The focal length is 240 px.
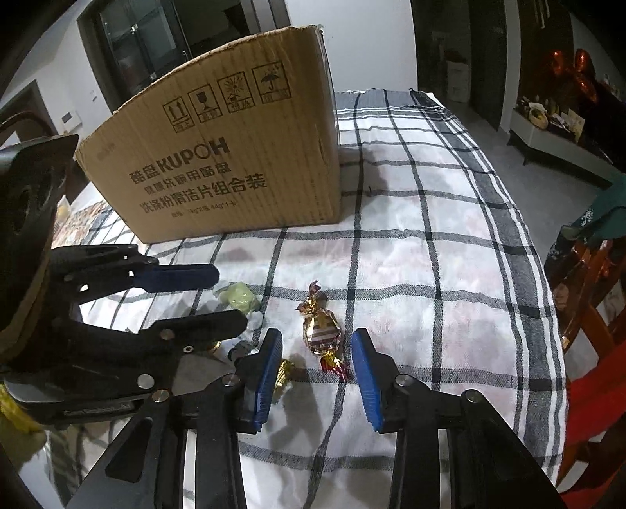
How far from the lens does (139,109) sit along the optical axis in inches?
3.98

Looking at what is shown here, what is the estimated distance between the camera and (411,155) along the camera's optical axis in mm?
241

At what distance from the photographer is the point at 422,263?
0.16 meters

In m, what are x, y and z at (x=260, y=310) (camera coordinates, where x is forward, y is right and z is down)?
(0.163, -0.039, 0.028)

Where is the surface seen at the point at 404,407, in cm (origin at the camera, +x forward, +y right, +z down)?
(6.7, 2.9, 4.6)

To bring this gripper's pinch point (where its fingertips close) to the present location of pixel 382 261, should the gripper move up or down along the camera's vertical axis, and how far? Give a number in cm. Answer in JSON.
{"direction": "up", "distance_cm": 4.2}

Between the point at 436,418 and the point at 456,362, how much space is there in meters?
0.08

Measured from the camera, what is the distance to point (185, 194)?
0.17m

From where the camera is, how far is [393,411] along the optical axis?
0.220 feet

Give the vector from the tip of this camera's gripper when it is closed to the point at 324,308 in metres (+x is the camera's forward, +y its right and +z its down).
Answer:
(0.026, 0.004, -0.011)

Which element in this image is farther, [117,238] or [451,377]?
[117,238]

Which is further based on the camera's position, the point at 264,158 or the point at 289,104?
the point at 264,158

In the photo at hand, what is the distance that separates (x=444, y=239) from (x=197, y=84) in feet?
0.66

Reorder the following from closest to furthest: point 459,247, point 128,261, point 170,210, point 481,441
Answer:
1. point 481,441
2. point 128,261
3. point 459,247
4. point 170,210

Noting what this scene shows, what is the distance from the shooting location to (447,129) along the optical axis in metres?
0.28

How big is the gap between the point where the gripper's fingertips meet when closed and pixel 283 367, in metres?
0.03

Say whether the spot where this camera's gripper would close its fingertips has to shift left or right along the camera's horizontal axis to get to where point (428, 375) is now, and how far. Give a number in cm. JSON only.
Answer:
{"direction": "right", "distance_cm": 6.2}

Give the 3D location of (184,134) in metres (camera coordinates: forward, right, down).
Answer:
(0.124, -0.088, -0.090)

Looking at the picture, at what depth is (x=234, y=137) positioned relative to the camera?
0.13 meters

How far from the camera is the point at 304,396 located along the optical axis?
12.5cm

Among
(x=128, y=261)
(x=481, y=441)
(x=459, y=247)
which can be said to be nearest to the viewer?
(x=481, y=441)

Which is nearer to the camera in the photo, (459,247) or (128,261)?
(128,261)

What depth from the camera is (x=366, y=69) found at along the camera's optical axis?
89.7 centimetres

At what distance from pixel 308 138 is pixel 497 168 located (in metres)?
1.92

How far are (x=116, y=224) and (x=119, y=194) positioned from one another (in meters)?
0.21

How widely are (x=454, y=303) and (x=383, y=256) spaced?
0.06m

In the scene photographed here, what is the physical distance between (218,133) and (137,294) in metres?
0.18
